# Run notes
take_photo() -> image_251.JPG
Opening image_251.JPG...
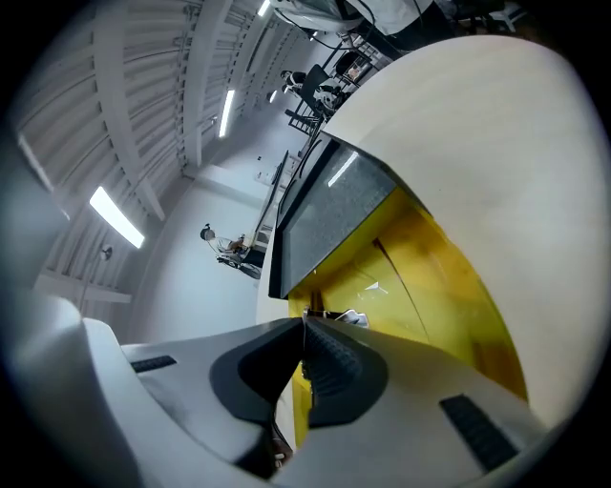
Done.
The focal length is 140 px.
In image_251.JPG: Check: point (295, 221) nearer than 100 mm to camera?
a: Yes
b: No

b

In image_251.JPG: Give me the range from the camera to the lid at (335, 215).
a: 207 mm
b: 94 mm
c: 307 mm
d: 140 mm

d

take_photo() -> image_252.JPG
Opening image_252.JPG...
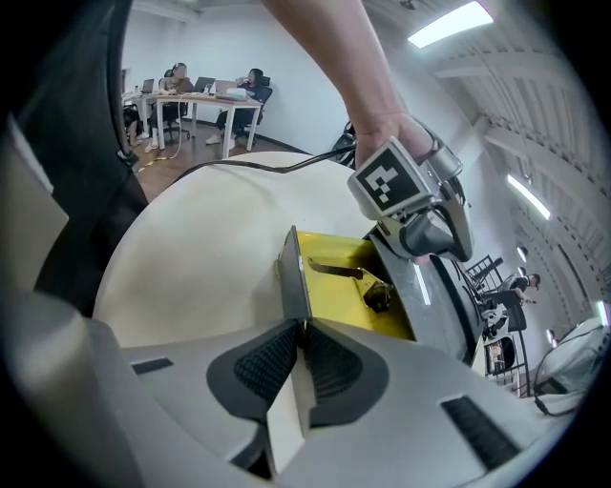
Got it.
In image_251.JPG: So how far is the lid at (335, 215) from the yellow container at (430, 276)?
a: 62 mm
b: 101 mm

b

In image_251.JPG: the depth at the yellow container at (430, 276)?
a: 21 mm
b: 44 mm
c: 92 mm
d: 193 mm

c

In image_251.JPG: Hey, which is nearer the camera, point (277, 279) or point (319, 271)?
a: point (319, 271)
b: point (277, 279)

a

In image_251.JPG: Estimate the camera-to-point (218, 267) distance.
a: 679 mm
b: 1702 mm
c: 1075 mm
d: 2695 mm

d

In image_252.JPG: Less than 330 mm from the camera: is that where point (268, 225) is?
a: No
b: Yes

b

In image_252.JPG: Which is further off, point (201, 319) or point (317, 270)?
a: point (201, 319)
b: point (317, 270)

b

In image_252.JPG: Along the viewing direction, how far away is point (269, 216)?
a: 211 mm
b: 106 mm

a

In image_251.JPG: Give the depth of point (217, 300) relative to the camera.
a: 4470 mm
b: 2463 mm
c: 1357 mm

b

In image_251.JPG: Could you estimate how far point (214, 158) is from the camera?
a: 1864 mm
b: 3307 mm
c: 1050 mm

b

